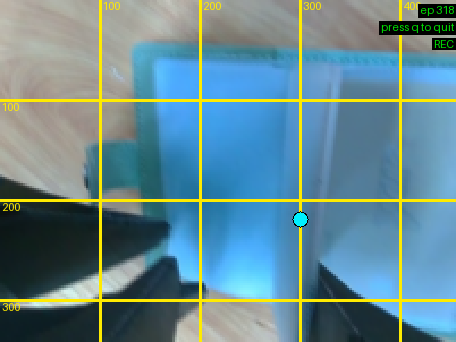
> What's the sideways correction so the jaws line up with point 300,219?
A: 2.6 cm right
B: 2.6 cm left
A: 2.6 cm right
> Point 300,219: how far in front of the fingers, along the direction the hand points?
0.7 cm.
